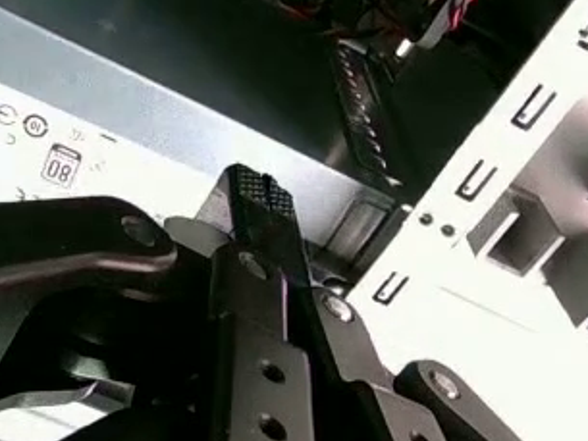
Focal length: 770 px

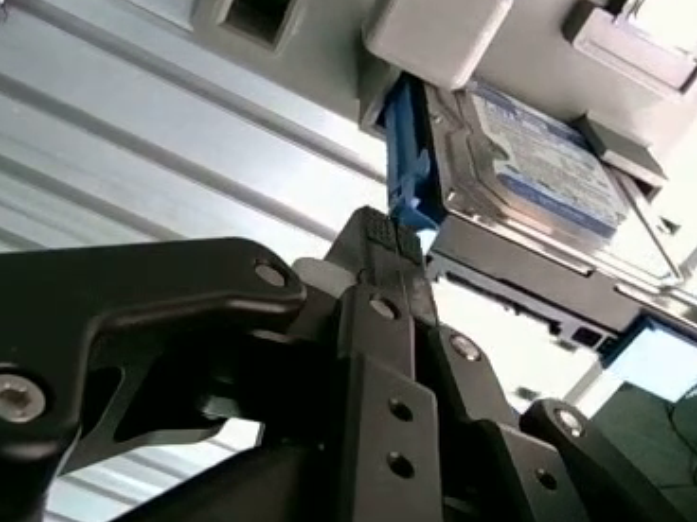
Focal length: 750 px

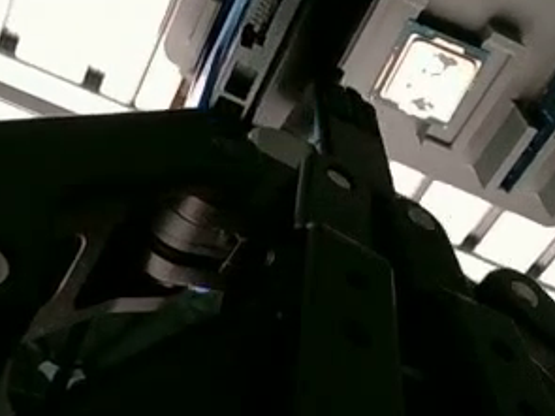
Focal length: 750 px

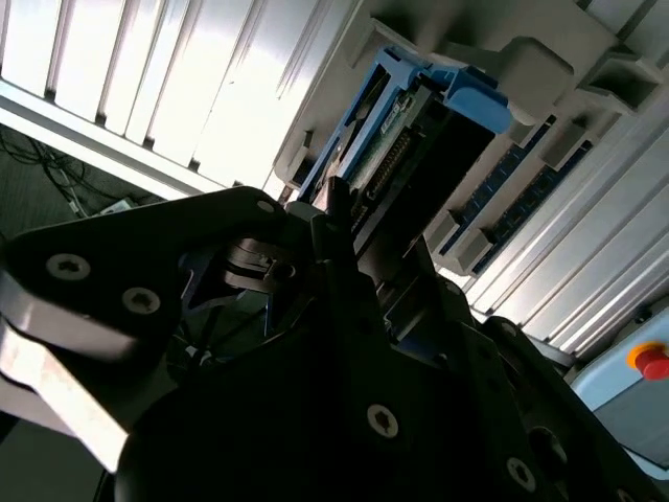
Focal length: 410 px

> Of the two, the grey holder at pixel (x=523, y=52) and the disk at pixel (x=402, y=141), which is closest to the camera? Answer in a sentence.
Looking at the grey holder at pixel (x=523, y=52) and the disk at pixel (x=402, y=141), what sits nearer the lens is the disk.
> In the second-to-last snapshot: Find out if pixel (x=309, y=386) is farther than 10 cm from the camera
no
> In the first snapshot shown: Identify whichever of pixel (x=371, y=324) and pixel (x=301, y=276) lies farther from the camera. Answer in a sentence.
Comparing pixel (x=301, y=276) and pixel (x=371, y=324), the more distant object is pixel (x=371, y=324).
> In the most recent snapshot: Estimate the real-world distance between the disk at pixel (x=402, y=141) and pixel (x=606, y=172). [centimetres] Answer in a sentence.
Taking depth into account, the disk at pixel (x=402, y=141) and pixel (x=606, y=172) are 31.0 cm apart.
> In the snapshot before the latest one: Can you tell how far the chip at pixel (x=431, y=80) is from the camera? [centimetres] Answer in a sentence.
The chip at pixel (x=431, y=80) sits 30.9 cm from the camera.
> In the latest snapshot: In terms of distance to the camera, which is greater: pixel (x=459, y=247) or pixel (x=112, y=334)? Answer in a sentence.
Of pixel (x=459, y=247) and pixel (x=112, y=334), the one sitting further away is pixel (x=459, y=247).
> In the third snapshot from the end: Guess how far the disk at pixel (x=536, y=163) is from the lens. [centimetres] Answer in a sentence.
The distance from the camera to the disk at pixel (x=536, y=163) is 26.6 cm.
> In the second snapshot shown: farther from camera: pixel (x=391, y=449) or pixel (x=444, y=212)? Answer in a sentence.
Of pixel (x=391, y=449) and pixel (x=444, y=212), the more remote from the camera is pixel (x=444, y=212).
